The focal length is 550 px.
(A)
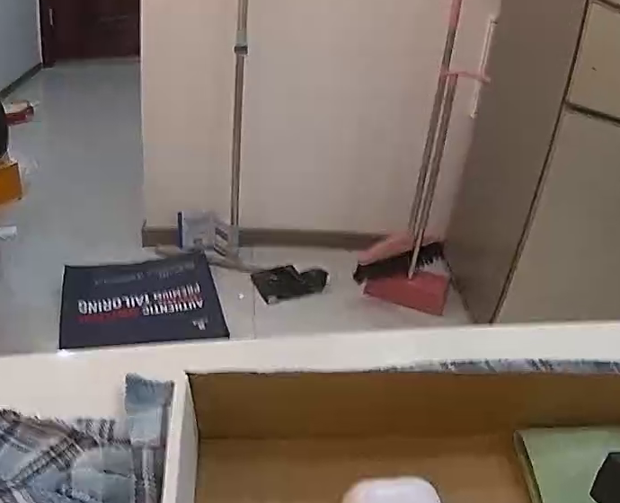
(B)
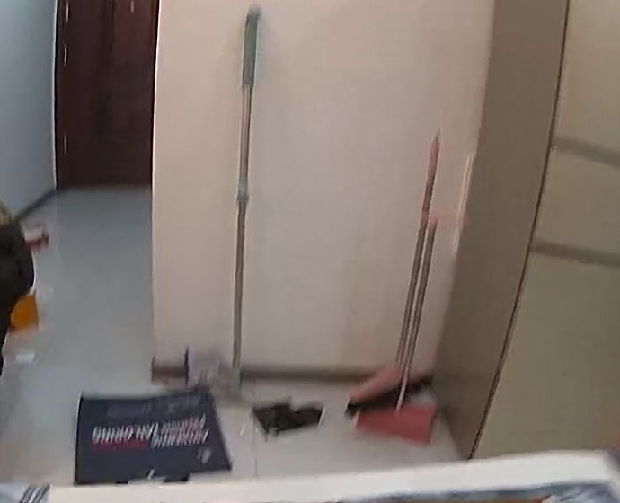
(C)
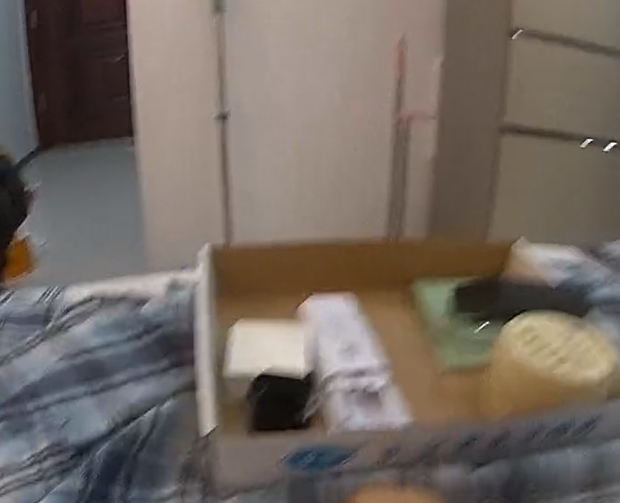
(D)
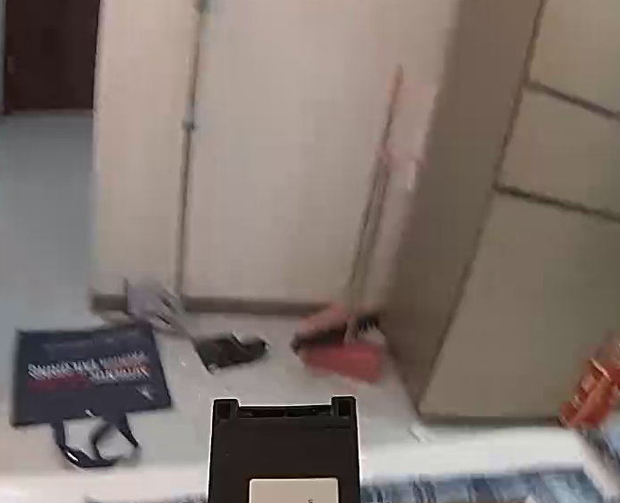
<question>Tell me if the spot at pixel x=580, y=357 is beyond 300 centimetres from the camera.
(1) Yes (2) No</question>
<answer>2</answer>
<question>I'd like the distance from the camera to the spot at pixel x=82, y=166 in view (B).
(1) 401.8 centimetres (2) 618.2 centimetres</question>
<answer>1</answer>
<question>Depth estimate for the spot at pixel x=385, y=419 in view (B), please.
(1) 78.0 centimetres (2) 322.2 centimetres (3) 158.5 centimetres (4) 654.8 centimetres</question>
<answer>3</answer>
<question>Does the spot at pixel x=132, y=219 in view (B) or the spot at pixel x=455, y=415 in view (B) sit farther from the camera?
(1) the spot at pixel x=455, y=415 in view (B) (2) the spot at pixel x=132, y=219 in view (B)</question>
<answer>2</answer>
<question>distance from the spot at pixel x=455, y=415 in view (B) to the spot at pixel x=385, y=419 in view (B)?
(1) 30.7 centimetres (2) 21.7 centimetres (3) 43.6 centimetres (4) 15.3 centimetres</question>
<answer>2</answer>
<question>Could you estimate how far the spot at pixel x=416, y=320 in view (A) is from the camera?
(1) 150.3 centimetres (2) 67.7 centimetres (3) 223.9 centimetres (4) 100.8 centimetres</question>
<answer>1</answer>
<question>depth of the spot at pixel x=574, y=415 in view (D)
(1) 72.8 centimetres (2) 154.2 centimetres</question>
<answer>2</answer>
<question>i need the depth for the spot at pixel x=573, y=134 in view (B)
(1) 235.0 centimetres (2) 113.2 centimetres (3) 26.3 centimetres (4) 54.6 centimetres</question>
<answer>2</answer>
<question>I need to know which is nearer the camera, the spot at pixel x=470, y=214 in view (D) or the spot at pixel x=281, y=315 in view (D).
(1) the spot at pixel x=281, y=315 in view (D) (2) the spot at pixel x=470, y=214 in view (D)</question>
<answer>2</answer>
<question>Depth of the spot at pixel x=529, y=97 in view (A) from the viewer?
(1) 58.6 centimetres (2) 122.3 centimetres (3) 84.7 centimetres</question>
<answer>2</answer>
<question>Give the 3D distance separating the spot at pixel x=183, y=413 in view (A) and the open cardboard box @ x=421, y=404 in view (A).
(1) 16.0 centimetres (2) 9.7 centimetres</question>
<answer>2</answer>
